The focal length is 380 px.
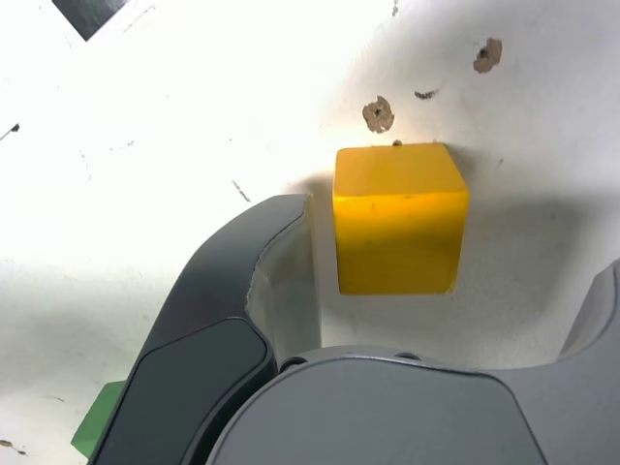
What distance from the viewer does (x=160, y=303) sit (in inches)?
8.04

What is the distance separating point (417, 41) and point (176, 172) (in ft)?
0.34

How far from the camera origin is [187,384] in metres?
0.06

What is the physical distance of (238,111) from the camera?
0.14 m

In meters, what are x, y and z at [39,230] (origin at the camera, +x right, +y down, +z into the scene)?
(-0.131, -0.001, 0.183)

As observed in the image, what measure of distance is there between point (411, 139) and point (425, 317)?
9.5cm

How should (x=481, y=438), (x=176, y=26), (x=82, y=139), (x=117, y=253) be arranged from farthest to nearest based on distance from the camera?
(x=117, y=253) > (x=82, y=139) > (x=176, y=26) > (x=481, y=438)

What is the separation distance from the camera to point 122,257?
18.8 cm

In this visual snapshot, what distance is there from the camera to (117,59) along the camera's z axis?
0.14m

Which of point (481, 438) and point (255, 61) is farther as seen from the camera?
point (255, 61)

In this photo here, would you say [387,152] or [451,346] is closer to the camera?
[387,152]

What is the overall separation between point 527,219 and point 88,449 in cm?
26.3

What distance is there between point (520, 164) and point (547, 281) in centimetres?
6.4

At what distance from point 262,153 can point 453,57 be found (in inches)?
3.02

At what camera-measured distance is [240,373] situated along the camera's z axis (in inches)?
2.56

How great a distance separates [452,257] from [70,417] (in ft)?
1.01

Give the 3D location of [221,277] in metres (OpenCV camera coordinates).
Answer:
(-0.020, 0.010, 0.086)

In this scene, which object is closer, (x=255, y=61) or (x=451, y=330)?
(x=255, y=61)

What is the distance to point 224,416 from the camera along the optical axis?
2.44 inches

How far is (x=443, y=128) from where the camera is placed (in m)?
0.14

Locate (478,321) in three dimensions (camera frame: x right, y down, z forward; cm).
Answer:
(8.7, 4.5, 19.1)

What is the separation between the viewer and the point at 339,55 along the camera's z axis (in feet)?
0.42

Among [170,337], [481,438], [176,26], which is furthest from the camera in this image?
[176,26]
